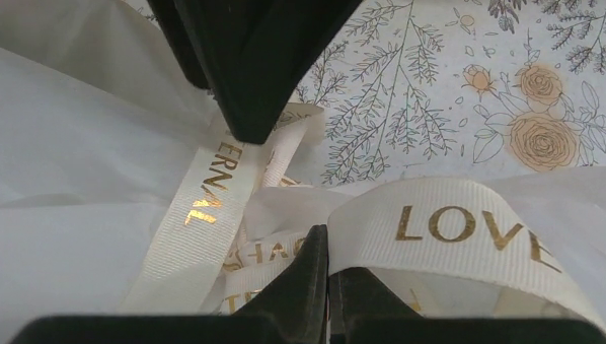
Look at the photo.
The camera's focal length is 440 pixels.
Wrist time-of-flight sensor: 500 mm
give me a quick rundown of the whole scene A cream ribbon with gold lettering, including the word LOVE, loops across the view near the black gripper fingers. Behind it are plain pale sheet-like material and a light surface printed with line-drawn leaves and peach-coloured roses.
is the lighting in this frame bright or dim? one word Dim
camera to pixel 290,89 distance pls 15.5 centimeters
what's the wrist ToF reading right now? The wrist time-of-flight sensor reads 500 mm.
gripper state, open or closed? The gripper is open, with a visible gap between its black fingers.
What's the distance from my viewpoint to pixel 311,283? 9.5 centimeters
